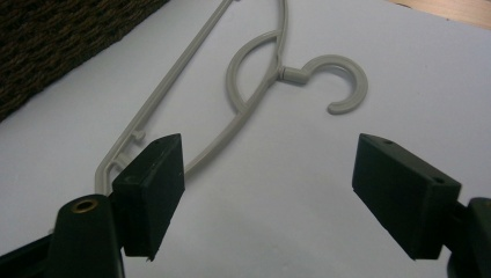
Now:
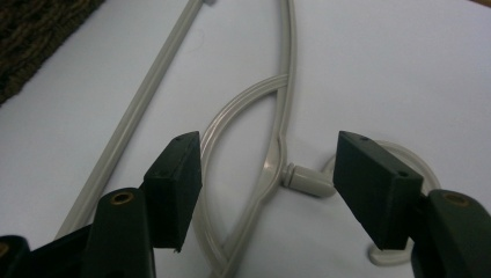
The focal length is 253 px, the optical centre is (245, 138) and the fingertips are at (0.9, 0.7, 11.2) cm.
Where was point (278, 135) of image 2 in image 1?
[277, 54]
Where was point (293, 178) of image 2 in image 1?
[285, 72]
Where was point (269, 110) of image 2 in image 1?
[272, 48]
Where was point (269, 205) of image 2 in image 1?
[271, 89]
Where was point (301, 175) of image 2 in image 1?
[290, 69]
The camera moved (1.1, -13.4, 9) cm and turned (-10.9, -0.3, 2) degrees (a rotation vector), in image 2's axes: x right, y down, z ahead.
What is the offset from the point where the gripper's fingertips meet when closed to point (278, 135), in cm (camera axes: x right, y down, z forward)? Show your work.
In image 1: (277, 54)
Lens distortion: small
With the camera's turn undone = (277, 54) rotated by (10.9, 0.3, -2) degrees = (277, -5)
Shift in y = -5 - 135 = -140 px
Pixels from centre = -5 - 138 = -143 px
Depth = (focal length · move down - pixels from centre · move ahead) / shift = (253 · (-13.4) - (-143) · 9) / (-140) = (-3390.2 - (-1287)) / (-140) = -2103.2 / (-140) = 15.0 cm
Right of the camera = (x - centre x) · depth / focal length = (278 - 245) · 15.0 / 253 = 2.0 cm
Down from the camera = (y - centre y) · depth / focal length = (135 - 138) · 15.0 / 253 = -0.2 cm
Offset = (right, down, depth) - fingertips = (2.0, -0.2, 15.0) - (0.9, 0.7, 11.2) = (1.1, -0.9, 3.8) cm
Between the fingers? no
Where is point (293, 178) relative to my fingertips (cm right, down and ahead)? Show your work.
In image 1: (285, 72)
Lens distortion: small
With the camera's turn undone = (285, 72) rotated by (10.9, 0.3, -2) degrees = (286, 16)
Shift in y = 16 - 178 = -162 px
Pixels from centre = 16 - 138 = -122 px
Depth = (focal length · move down - pixels from centre · move ahead) / shift = (253 · (-13.4) - (-122) · 9) / (-162) = (-3390.2 - (-1098)) / (-162) = -2292.2 / (-162) = 14.1 cm
Right of the camera = (x - centre x) · depth / focal length = (293 - 245) · 14.1 / 253 = 2.7 cm
Down from the camera = (y - centre y) · depth / focal length = (178 - 138) · 14.1 / 253 = 2.2 cm
Offset = (right, down, depth) - fingertips = (2.7, 2.2, 14.1) - (0.9, 0.7, 11.2) = (1.8, 1.5, 2.9) cm
Between the fingers? no
